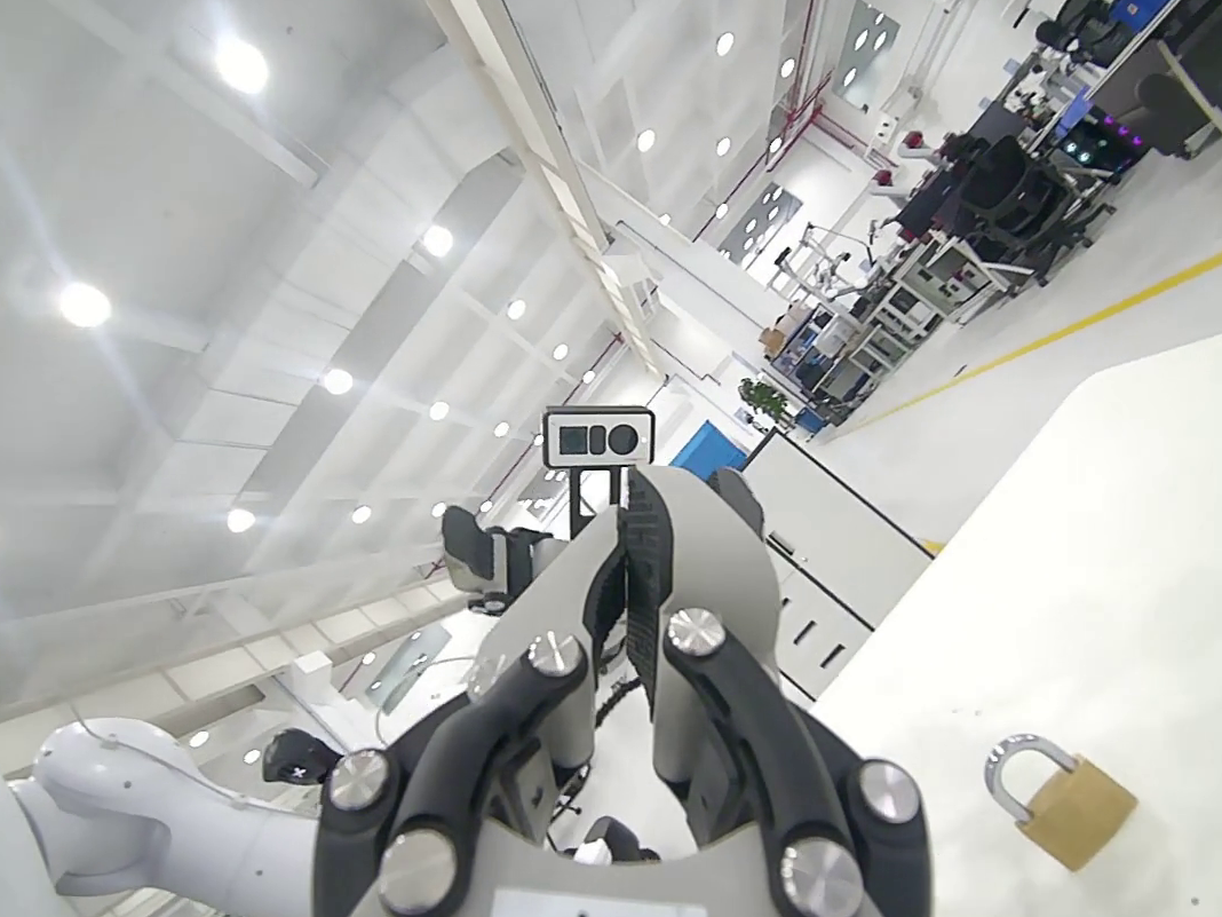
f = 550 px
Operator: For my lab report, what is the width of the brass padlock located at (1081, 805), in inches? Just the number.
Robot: 1.7
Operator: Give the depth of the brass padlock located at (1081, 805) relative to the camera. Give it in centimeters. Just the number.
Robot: 23.0
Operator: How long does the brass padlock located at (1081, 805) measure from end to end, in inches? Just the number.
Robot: 2.5
